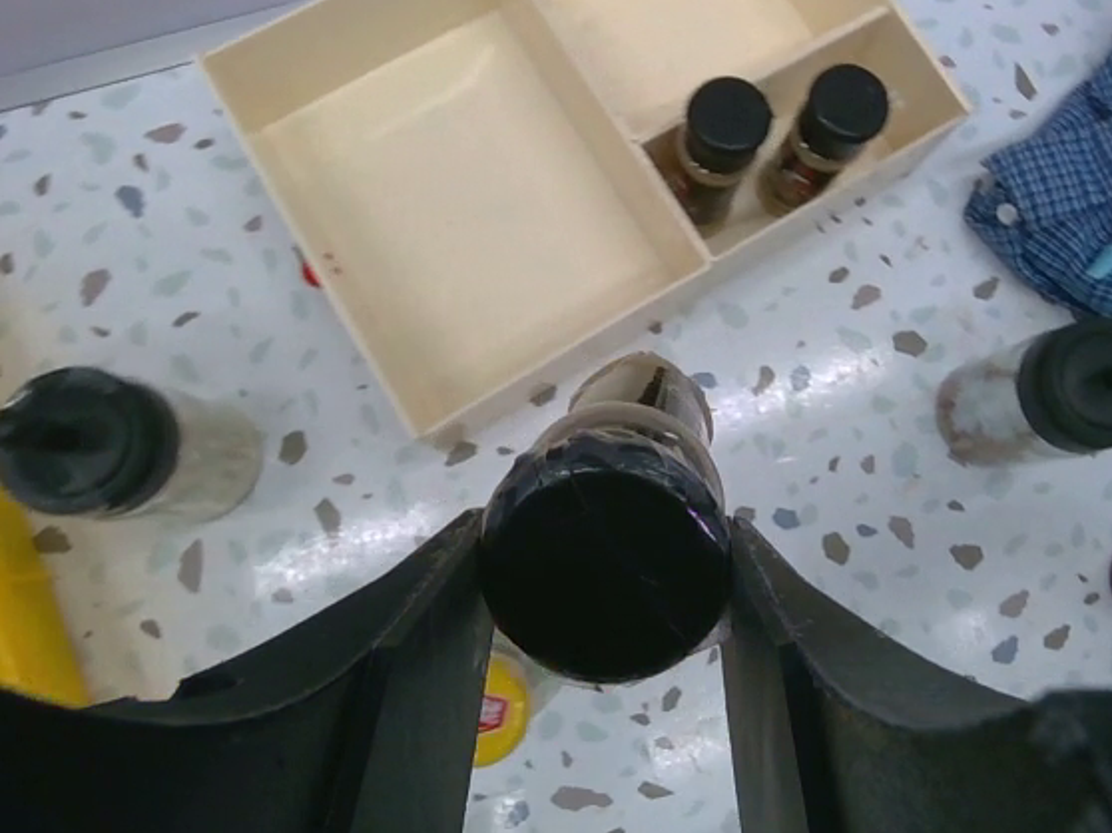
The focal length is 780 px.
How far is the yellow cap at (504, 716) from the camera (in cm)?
22.6
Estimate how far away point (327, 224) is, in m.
0.442
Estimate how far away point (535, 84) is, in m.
0.466
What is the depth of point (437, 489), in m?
0.428
